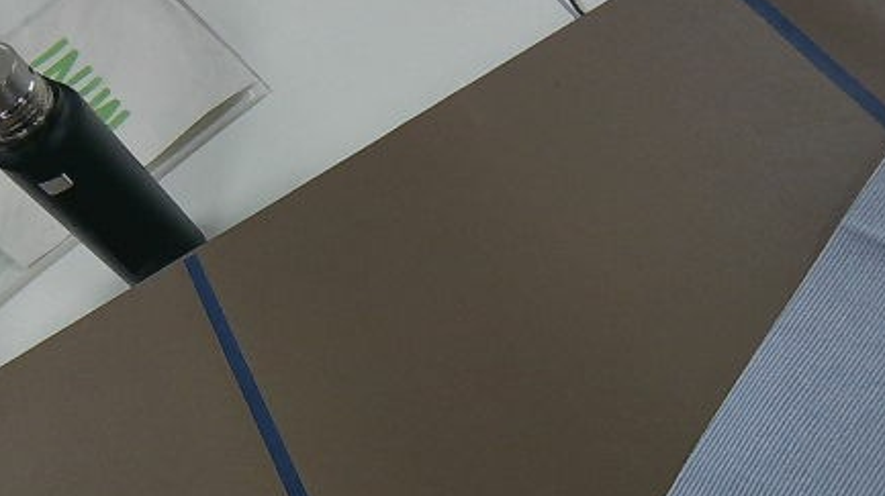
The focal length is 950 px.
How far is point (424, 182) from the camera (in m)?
0.613
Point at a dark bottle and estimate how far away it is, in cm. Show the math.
Position in the image: (41, 133)
Endpoints: (31, 196), (107, 127)
Size in the image = sqrt((107 - 31)^2 + (196 - 127)^2) = 103 px
Physical size: about 7.0 cm
Distance = focal length * physical size / size in the image = 950 * 7.0 / 103 = 64.6 cm
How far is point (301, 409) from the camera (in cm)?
56.3
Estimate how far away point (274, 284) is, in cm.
60.7
